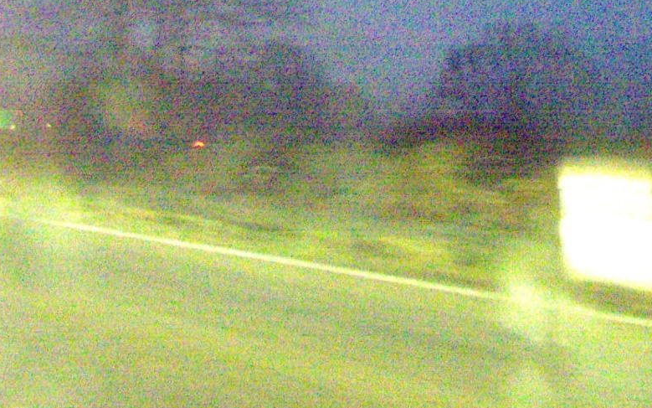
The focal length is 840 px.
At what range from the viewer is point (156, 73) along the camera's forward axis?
25630 millimetres

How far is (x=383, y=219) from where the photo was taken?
41.2 feet

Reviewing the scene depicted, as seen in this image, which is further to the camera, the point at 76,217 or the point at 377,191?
the point at 377,191

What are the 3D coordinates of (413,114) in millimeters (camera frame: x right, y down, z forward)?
(1741, -1722, 16326)

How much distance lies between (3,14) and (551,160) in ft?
61.5

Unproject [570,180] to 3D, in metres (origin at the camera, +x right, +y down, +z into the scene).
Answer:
(3.37, -0.30, 11.33)

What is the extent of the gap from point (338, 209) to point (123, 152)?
14.4 meters

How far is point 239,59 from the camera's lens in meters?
29.8

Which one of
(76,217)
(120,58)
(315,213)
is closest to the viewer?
(76,217)

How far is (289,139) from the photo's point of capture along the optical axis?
20381 mm

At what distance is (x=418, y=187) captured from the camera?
1354 centimetres

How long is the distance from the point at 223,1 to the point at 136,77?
4.10 meters

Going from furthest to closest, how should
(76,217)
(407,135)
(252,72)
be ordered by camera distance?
(252,72)
(407,135)
(76,217)

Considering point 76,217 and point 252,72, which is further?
point 252,72

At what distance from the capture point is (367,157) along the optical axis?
53.4 ft

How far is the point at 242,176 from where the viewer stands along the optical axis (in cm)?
1974

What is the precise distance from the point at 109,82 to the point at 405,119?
49.4 feet

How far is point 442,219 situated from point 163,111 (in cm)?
1927

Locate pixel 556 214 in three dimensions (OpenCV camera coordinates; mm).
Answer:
(3142, 146, 11235)

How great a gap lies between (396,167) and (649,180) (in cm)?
497

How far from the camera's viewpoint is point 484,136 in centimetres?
1430

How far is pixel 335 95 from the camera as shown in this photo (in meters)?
21.0

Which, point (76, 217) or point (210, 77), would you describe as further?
point (210, 77)
